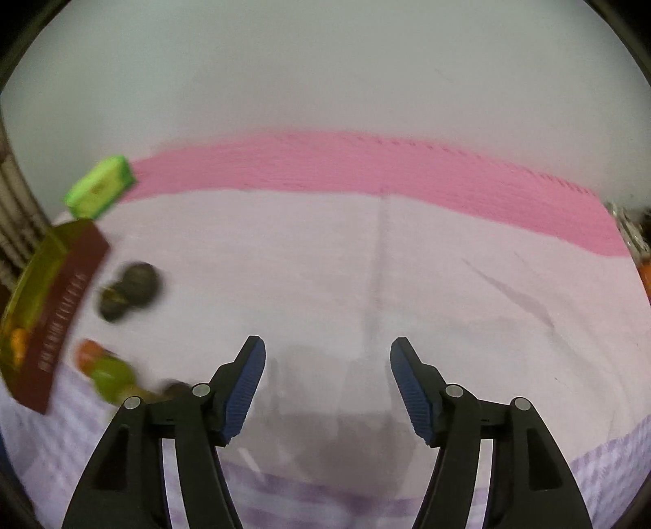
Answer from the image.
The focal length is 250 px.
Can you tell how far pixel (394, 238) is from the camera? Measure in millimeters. It's 208 millimeters away.
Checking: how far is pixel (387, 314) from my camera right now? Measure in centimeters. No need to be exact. It's 17 centimeters away.
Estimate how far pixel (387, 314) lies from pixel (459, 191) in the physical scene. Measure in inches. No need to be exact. roughly 7 inches
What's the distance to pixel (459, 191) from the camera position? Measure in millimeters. Its depth is about 252 millimeters.
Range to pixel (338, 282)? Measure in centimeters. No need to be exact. Its depth is about 19 centimeters.
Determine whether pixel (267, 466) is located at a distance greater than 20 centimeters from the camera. no
